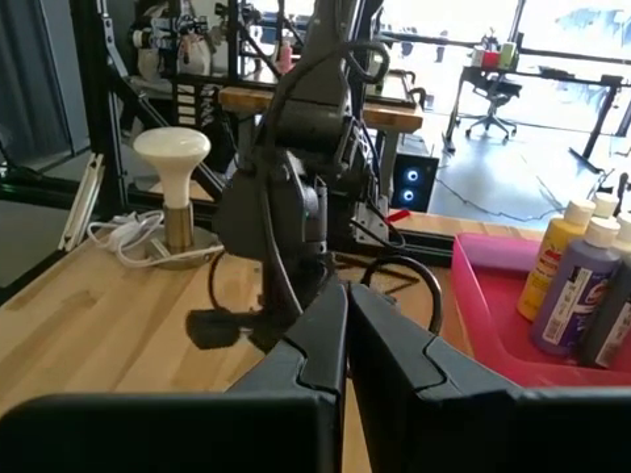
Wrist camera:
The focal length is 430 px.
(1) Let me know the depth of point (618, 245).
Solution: It's 0.438 m away.
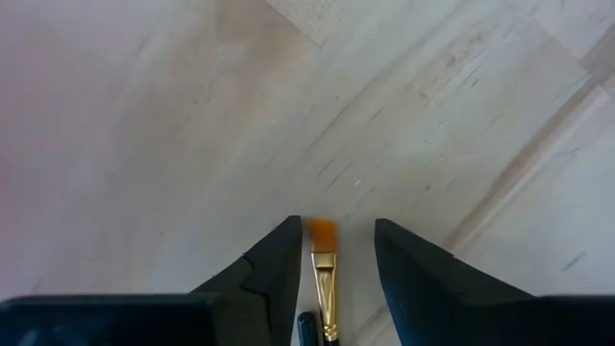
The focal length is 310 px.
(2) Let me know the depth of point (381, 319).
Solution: It's 0.115 m away.
